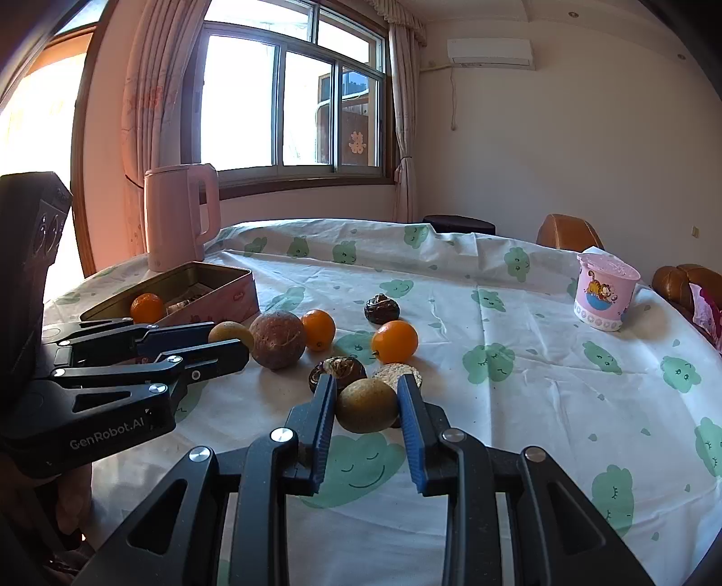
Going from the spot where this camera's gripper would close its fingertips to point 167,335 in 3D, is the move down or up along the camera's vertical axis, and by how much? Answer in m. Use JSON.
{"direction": "up", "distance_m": 0.022}

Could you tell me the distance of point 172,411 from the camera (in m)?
0.081

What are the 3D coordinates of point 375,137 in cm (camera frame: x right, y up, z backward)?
(9.5, 150.1, -205.9)

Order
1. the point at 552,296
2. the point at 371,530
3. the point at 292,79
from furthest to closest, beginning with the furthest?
the point at 292,79
the point at 552,296
the point at 371,530

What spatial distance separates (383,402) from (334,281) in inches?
11.54

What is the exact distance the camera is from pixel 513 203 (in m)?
2.031

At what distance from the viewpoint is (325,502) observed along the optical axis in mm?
119

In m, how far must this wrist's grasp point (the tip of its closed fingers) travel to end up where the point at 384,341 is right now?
0.094

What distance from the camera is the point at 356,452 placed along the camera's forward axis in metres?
0.151

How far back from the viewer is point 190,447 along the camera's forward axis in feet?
0.453

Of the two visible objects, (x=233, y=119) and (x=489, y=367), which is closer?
(x=489, y=367)

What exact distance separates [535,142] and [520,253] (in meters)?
2.206

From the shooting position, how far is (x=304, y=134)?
1533 mm

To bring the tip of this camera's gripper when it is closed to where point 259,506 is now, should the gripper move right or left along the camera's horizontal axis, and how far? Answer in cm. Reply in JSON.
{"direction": "left", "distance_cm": 2.5}

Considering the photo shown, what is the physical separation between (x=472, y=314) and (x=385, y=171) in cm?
228.0

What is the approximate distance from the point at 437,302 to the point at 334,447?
0.753 feet

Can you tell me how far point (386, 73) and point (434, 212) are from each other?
1.437m

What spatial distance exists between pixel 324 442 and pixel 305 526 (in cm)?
6.9

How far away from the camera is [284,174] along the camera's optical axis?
4.823ft

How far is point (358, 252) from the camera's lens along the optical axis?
17.83 inches

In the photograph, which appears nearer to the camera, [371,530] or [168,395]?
[168,395]

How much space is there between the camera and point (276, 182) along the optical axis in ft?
4.545

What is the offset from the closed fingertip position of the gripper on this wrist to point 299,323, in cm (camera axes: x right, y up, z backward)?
(-5.2, 2.6, -8.6)

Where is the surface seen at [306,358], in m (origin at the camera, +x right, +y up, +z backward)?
(-0.050, -0.041, -0.233)

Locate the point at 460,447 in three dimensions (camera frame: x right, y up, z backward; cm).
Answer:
(2.8, -4.0, -7.0)

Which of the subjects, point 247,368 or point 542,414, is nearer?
point 542,414

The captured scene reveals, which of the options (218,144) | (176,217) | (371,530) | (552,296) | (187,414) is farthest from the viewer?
(218,144)
